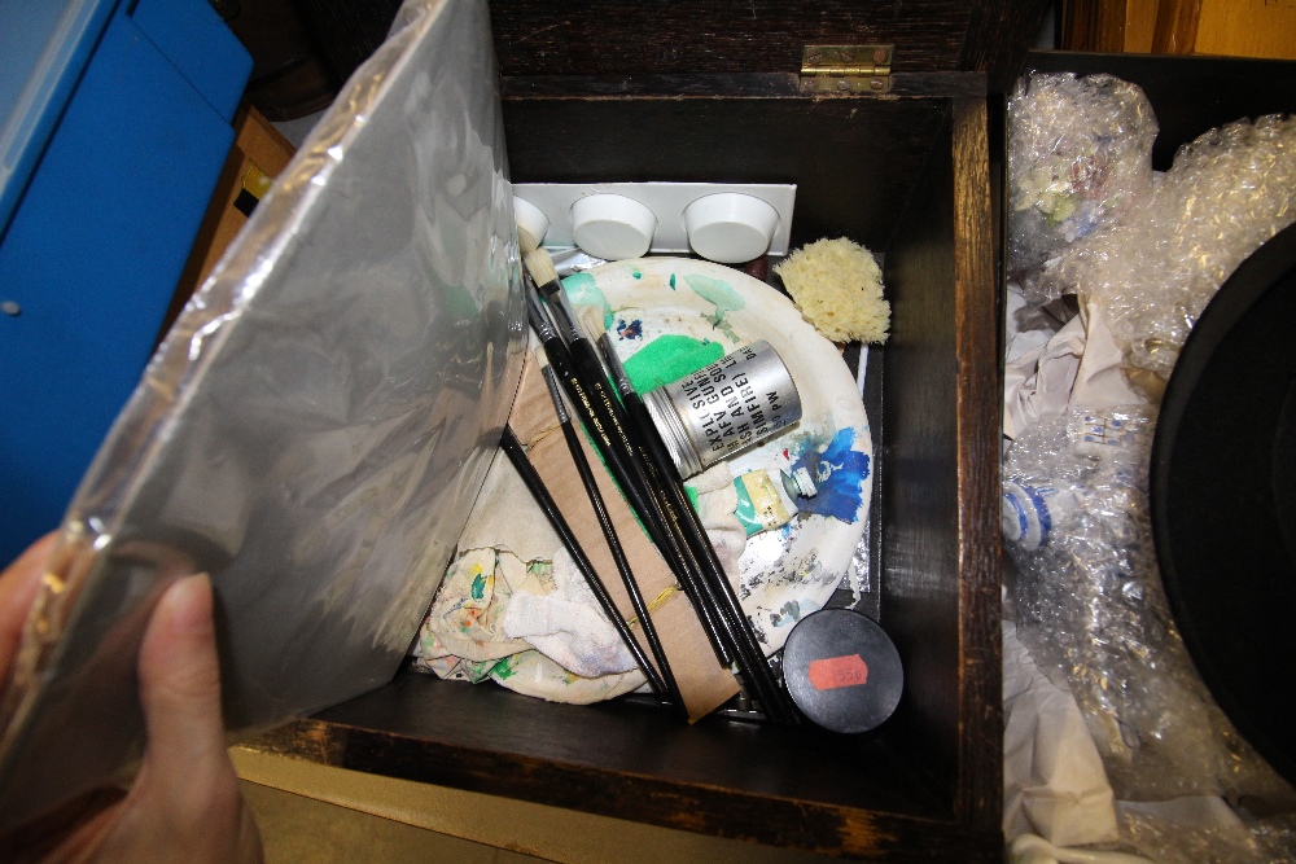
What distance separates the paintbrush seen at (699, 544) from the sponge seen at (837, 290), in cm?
12.9 cm
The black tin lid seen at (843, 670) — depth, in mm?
340 mm
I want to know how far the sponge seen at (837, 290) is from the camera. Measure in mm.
375 mm
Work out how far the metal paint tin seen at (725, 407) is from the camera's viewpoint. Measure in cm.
35.3 cm
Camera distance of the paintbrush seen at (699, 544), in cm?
35.2 cm
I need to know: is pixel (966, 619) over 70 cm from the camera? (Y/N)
N
